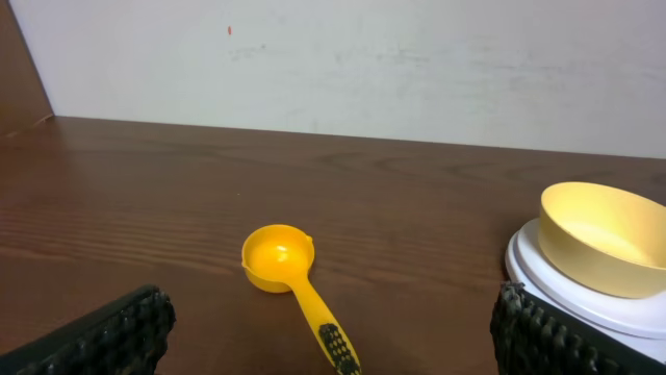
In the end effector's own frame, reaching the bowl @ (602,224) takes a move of 0.255 metres to the right, 0.100 metres down and 0.202 metres forward.
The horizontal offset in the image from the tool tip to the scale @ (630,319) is 0.225 metres to the right.
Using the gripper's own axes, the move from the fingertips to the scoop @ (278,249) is 0.055 metres to the left, 0.126 metres down and 0.197 metres forward.
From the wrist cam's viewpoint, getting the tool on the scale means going down.
